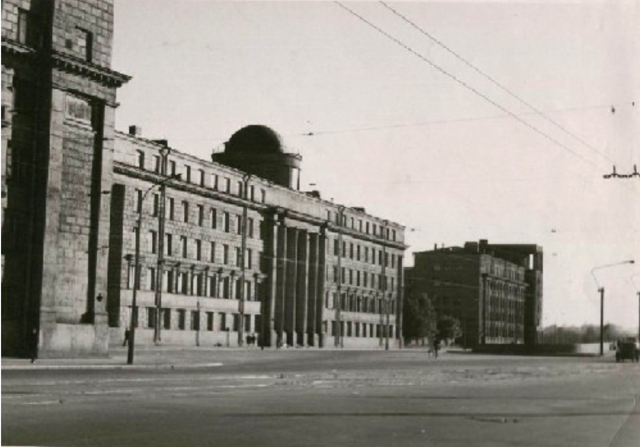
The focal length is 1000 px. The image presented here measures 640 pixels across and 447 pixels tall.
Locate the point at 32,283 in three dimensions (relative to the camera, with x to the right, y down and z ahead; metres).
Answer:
(-13.34, 2.78, 46.19)

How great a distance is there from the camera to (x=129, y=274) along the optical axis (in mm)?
72188

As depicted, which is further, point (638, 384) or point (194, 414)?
point (638, 384)

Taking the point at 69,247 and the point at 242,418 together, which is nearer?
the point at 242,418

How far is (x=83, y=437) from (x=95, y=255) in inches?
1484

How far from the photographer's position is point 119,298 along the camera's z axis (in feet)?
233

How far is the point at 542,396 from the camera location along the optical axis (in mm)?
25875

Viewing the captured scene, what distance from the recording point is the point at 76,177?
48375mm

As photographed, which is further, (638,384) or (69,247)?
(69,247)

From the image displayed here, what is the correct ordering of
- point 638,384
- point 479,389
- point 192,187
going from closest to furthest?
point 479,389, point 638,384, point 192,187

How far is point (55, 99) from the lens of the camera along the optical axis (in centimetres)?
4631

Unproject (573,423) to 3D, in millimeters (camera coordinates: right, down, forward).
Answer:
(4443, 3500, 17438)

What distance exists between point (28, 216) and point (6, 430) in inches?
1362

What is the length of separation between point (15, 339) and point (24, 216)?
5.73 metres

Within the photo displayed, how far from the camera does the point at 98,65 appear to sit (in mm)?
48375

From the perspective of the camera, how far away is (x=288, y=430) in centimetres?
1453

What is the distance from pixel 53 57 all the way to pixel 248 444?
36.7 metres

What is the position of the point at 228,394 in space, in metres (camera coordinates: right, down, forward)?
(-2.10, 3.92, 22.78)

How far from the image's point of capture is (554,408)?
21219 millimetres

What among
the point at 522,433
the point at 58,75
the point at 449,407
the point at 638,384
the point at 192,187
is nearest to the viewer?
the point at 522,433

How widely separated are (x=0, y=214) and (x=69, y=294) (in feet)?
55.4

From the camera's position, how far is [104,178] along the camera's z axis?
5003 centimetres

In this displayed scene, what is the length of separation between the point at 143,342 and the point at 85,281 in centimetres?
2389
